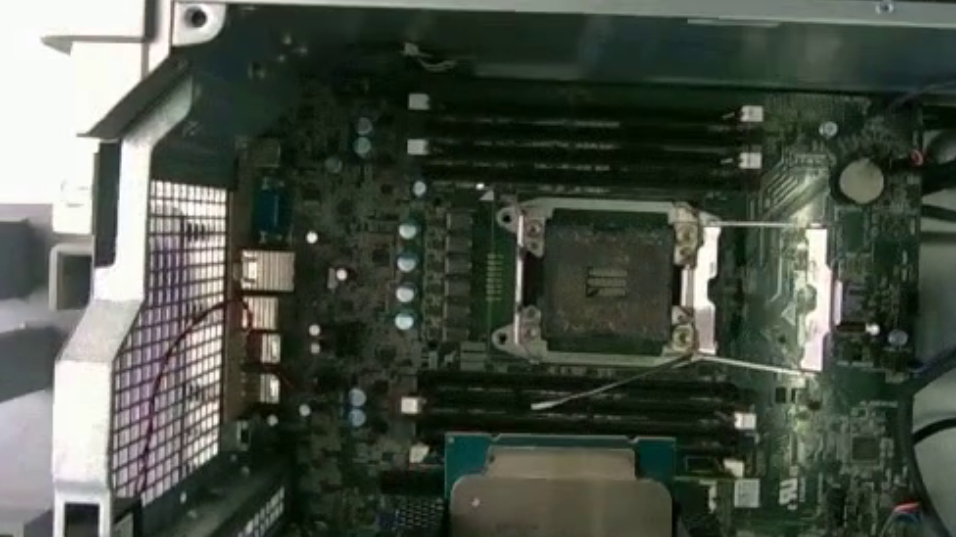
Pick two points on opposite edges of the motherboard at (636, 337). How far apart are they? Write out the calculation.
True span ≈ 29.7 cm
Edge pixels: (251, 317), (912, 352)
Span in pixels = √((912 − 251)² + (352 − 317)²) = 662 px
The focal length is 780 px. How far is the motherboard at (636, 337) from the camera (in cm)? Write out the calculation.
Distance = focal length × true span ÷ span in pixels = 780 × 29.7 ÷ 662 = 35.0 cm
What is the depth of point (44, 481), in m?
0.376
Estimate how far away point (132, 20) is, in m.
0.211
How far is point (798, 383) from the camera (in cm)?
35.5
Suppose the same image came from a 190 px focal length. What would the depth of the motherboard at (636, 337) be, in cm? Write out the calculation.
Distance = focal length × true span ÷ span in pixels = 190 × 29.7 ÷ 662 = 8.5 cm
